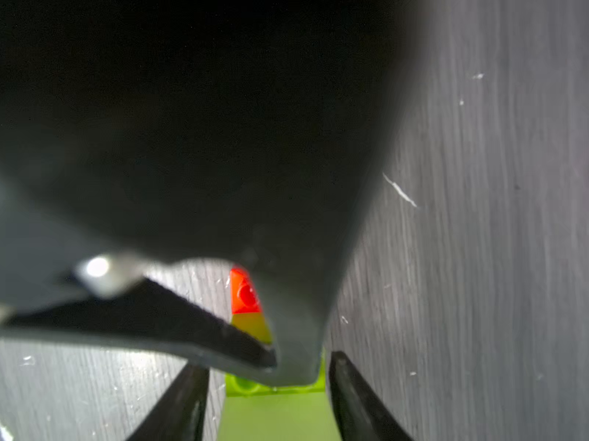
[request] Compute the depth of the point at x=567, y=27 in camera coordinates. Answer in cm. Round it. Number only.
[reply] 11
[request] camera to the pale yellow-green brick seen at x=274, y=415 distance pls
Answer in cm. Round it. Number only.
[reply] 7
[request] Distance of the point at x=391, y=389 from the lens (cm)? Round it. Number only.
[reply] 12
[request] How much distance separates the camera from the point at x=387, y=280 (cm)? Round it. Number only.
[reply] 12
